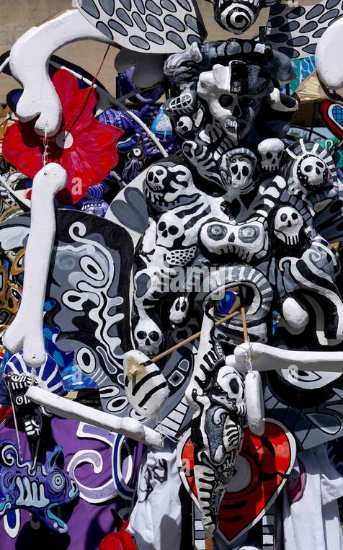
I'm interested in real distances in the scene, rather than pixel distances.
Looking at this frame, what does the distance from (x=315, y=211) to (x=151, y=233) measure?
0.70 meters

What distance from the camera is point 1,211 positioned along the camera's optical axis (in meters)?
8.73

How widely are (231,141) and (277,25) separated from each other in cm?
60

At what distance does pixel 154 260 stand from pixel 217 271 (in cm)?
26

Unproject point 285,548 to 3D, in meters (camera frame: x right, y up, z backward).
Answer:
(0.47, -1.13, -5.51)

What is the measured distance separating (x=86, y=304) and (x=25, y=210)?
69.4 inches

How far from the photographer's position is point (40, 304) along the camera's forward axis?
5485 mm

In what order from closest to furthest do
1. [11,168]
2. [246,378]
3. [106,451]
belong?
[246,378], [106,451], [11,168]

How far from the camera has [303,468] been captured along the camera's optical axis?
18.5 ft

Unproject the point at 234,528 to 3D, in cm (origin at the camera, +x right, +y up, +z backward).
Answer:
(26, -102, -540)

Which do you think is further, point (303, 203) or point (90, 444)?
point (90, 444)

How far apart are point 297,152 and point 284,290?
580 mm

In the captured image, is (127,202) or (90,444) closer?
(127,202)

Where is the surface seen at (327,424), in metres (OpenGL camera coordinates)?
(0.66, -0.63, -5.63)

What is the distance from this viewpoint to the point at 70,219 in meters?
5.64

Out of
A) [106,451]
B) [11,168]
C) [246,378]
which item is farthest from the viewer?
[11,168]

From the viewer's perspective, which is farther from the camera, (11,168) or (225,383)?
(11,168)

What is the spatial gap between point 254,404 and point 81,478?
6.58 ft

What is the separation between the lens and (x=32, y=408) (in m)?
7.14

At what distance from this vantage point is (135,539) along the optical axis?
546 cm

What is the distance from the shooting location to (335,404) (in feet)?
18.5

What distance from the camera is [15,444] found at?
7.18m

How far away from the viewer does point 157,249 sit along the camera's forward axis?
5452 millimetres
